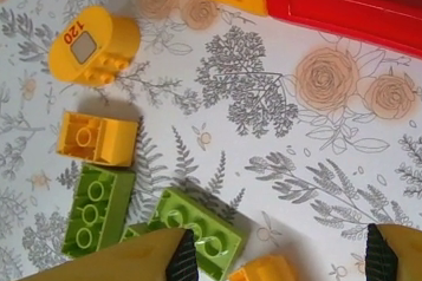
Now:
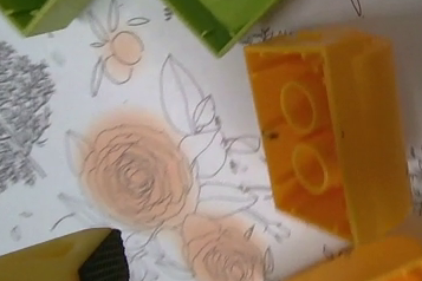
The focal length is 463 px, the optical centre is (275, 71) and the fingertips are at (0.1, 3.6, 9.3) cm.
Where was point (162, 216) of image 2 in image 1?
out of view
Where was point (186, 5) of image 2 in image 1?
[203, 262]
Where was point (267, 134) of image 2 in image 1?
out of view
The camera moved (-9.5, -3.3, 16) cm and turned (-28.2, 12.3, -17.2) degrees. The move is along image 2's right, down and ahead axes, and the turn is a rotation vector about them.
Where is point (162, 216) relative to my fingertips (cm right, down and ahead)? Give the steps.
Match in image 1: out of view, so can't triangulate
Depth by eye ≈ 15.5 cm
Right of the camera = (x − centre x) × depth ÷ focal length = (162 − 275) × 15.5 ÷ 463 = -3.8 cm
Down from the camera = (y − centre y) × depth ÷ focal length = (216 − 71) × 15.5 ÷ 463 = 4.9 cm
From the fingertips = (right, down, depth) − fingertips = (-3.8, 4.9, 15.5) − (0.1, 3.6, 9.3) = (-3.9, 1.3, 6.2) cm
Between the fingers? no
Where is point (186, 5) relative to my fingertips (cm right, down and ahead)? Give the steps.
Match in image 1: (203, 262)
Lens distortion: small
Corrected for the turn = (203, 262) rotated by (28.2, -12.3, 17.2) degrees = (83, -14)
Parallax in x = 83 − 186 = -103 px
Pixels from centre = 83 − 275 = -192 px
Depth = (focal length × move right − pixels from centre × move ahead) ÷ parallax = (463 × (-9.5) − (-192) × 16) ÷ (-103) = (-4398.5 − (-3072)) ÷ (-103) = -1326.5 ÷ (-103) = 12.9 cm
Right of the camera = (x − centre x) × depth ÷ focal length = (186 − 275) × 12.9 ÷ 463 = -2.5 cm
Down from the camera = (y − centre y) × depth ÷ focal length = (5 − 71) × 12.9 ÷ 463 = -1.8 cm
From the fingertips = (right, down, depth) − fingertips = (-2.5, -1.8, 12.9) − (0.1, 3.6, 9.3) = (-2.6, -5.4, 3.6) cm
Between the fingers? no
